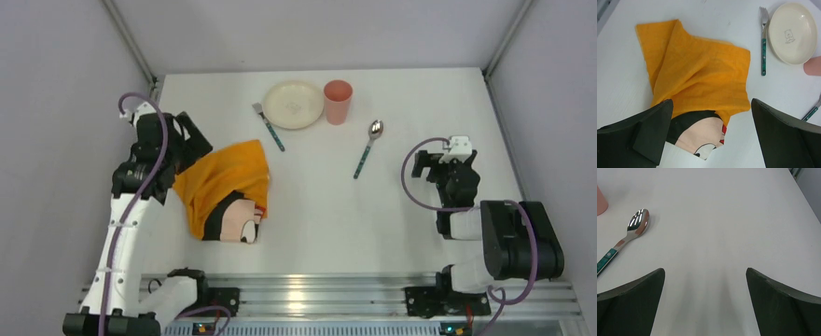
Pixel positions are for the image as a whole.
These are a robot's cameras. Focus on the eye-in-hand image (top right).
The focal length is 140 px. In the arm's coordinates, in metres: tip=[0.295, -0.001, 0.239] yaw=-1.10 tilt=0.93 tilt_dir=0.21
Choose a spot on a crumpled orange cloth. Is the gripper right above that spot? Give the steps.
Crumpled orange cloth: at (698, 69)
Going straight down, the gripper lands at: (686, 93)
Error right in the picture ≈ 0.026 m
Error up in the picture ≈ 0.056 m
Picture right, in the arm's axes = (cos(yaw), sin(yaw)) = (cos(-1.10), sin(-1.10)) = (0.454, -0.891)
Picture up, in the arm's axes = (-sin(yaw), cos(yaw)) = (0.891, 0.454)
Move = error right × picture right + error up × picture up = 0.026 × (0.454, -0.891) + 0.056 × (0.891, 0.454) = (0.062, 0.002) m
New position = tip + move = (0.295, -0.001) + (0.062, 0.002) = (0.357, 0.001) m
Length of the move = √(0.062² + 0.002²) = 0.062 m
Lined up (within 0.02 m)? 0.062 ≥ 0.02, so no
